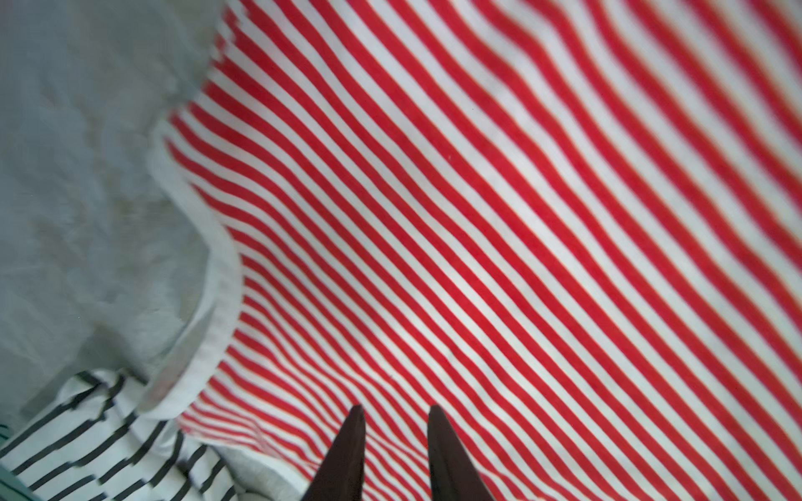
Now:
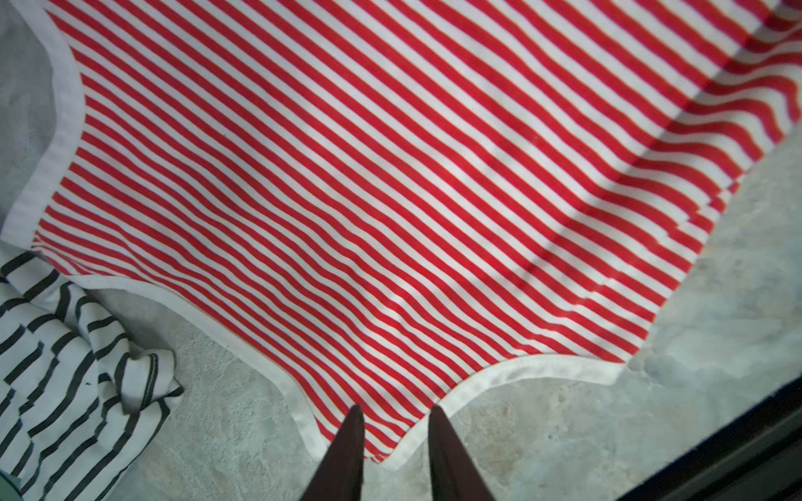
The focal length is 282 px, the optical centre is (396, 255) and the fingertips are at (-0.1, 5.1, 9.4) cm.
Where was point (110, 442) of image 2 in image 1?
out of view
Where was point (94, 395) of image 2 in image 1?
out of view
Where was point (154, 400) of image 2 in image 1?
out of view
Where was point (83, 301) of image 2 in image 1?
[200, 452]
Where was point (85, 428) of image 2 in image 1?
out of view
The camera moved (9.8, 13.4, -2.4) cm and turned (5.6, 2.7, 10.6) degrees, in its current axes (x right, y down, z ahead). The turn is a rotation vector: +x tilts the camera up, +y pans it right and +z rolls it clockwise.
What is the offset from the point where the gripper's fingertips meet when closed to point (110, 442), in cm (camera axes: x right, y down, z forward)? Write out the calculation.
Match in image 1: out of view, so can't triangulate
Estimated depth: about 20.3 cm
Right of the camera: about -20.7 cm
Down from the camera: about 12.6 cm
From the fingertips = (right, down, depth) - fingertips = (-20.7, 12.6, 20.3) - (-0.1, 5.1, 9.4) = (-20.6, 7.5, 10.9) cm
Would the fingertips close on that exact spot? no
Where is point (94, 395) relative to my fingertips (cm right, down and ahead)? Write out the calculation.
Match in image 1: out of view, so can't triangulate
Estimated depth: about 20.0 cm
Right of the camera: about -21.5 cm
Down from the camera: about 9.3 cm
From the fingertips = (right, down, depth) - fingertips = (-21.5, 9.3, 20.0) - (-0.1, 5.1, 9.4) = (-21.4, 4.2, 10.6) cm
Would the fingertips close on that exact spot? no
